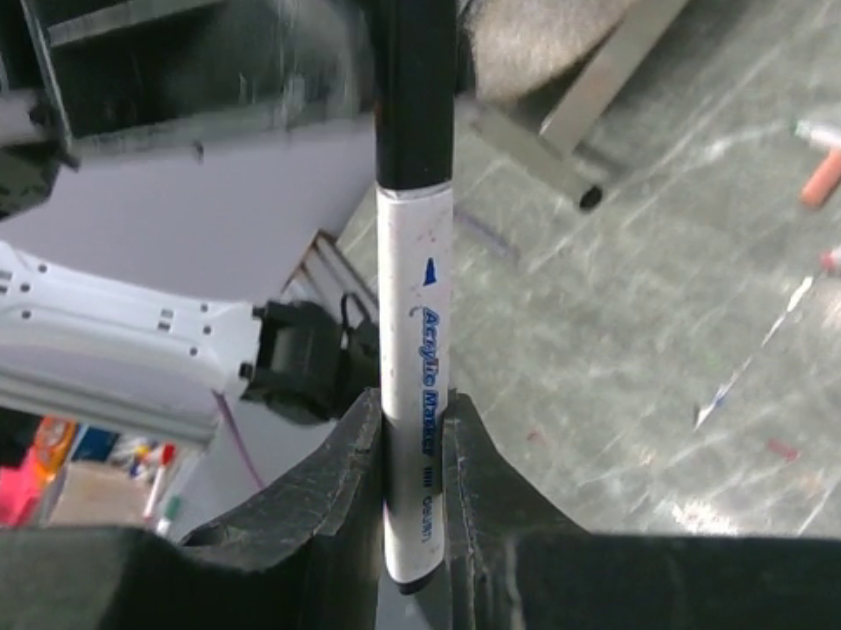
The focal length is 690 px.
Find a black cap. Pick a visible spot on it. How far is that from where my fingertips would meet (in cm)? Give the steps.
Where the fingertips would meet: at (414, 407), depth ≈ 14.9 cm
Black cap: at (417, 0), depth ≈ 9.4 cm
Forward = object depth − fingertip depth = 9.4 − 14.9 = -5.5 cm
Right of the fingertips ≈ 0.2 cm
Down from the fingertips ≈ -6.3 cm
Distance = √(forward² + right² + down²) = √((-5.5)² + 0.2² + (-6.3)²) = 8.4 cm
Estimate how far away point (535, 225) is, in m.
0.562
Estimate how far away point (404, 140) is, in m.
0.100
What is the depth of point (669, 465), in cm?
40.4
